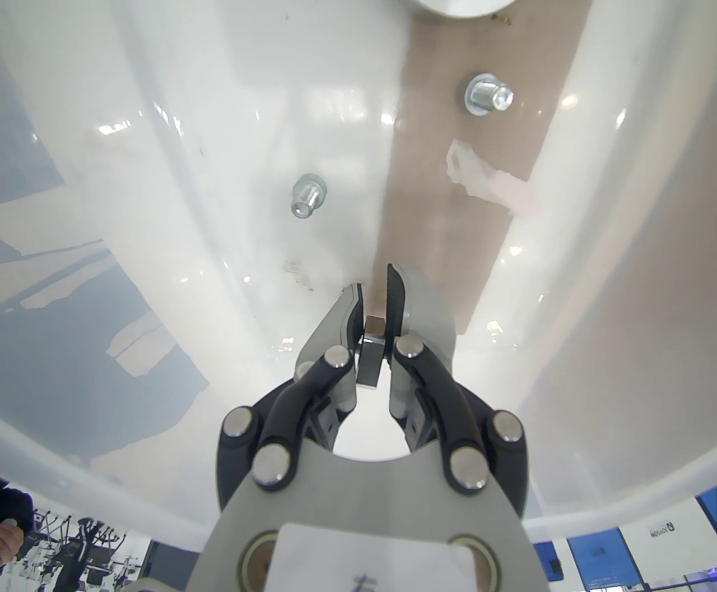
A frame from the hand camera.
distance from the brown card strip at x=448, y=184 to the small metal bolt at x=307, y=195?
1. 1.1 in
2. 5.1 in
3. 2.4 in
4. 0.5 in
3
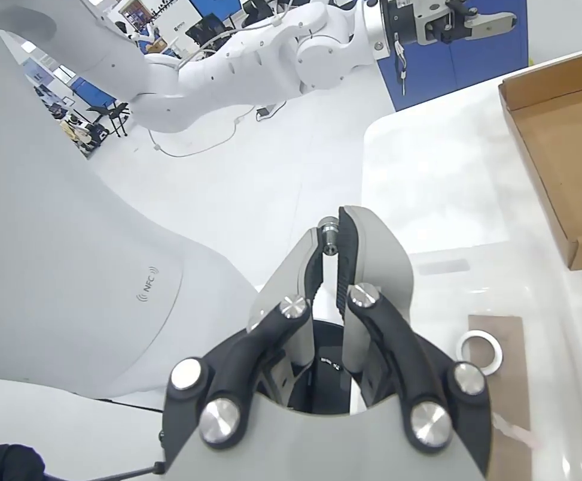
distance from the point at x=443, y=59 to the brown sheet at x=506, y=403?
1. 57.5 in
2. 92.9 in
1
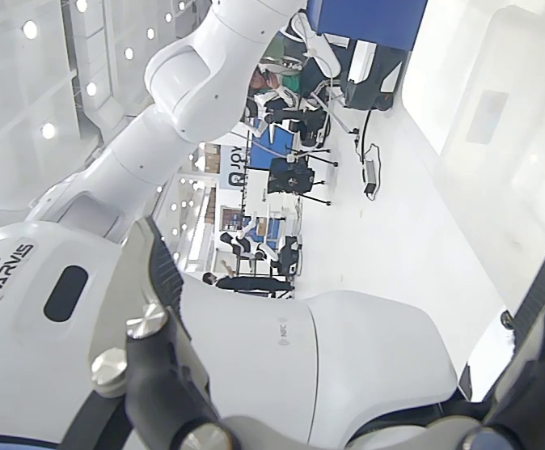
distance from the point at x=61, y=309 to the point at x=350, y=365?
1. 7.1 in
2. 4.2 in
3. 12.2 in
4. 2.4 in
3
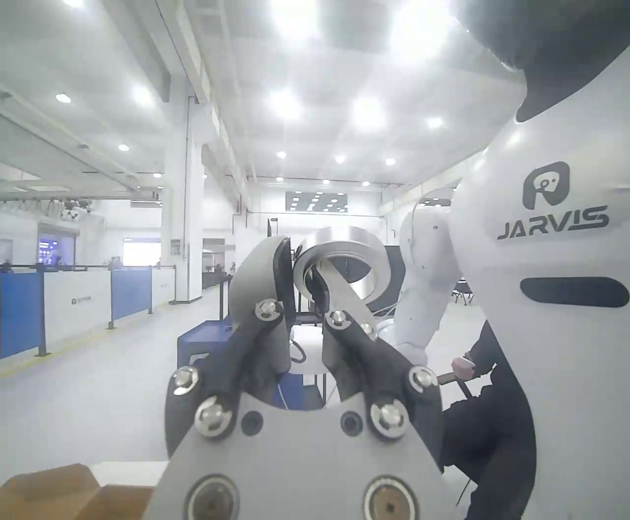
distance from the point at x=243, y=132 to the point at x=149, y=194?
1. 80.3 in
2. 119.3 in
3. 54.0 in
2
